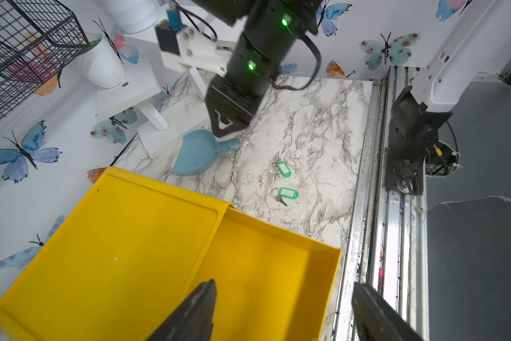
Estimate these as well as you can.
* **fingertips → the green tag at pixel x=286, y=192:** 373 mm
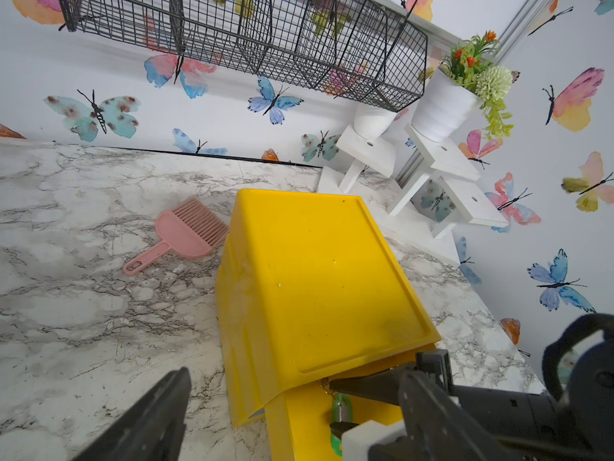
* **fingertips → the pink brush:** 441 mm
